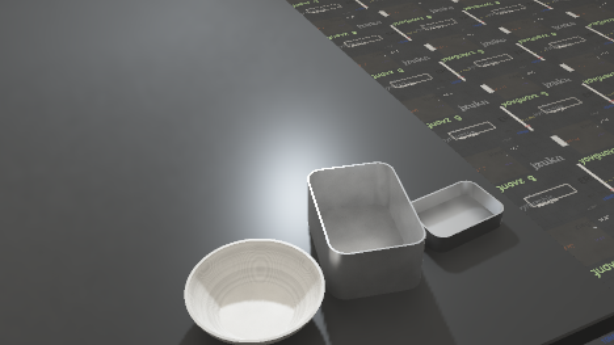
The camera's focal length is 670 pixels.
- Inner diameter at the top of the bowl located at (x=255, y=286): 121mm
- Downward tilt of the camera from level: 37°
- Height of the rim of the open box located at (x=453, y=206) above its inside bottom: 19mm
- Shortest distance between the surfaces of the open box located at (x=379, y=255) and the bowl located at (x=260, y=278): 9mm
